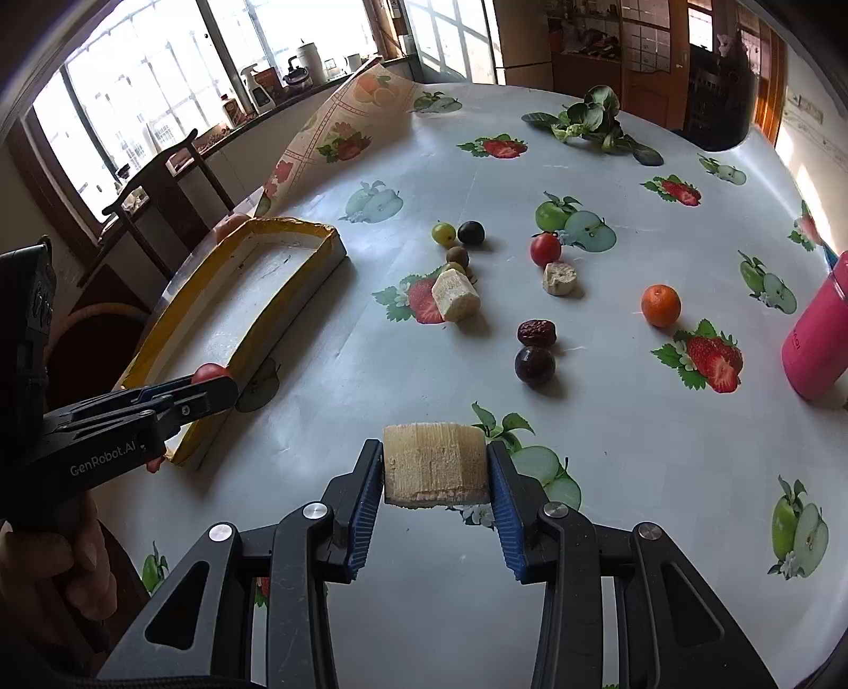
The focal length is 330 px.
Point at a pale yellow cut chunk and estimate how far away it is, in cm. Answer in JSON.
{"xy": [434, 462], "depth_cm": 9.8}
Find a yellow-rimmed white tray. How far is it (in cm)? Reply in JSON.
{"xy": [237, 305], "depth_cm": 35.2}
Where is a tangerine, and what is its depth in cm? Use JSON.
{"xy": [661, 302], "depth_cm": 20.9}
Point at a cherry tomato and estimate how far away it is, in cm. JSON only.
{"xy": [546, 249], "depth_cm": 27.3}
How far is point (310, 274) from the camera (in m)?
0.310
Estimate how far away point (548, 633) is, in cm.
4.0
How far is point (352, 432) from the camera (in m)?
0.236
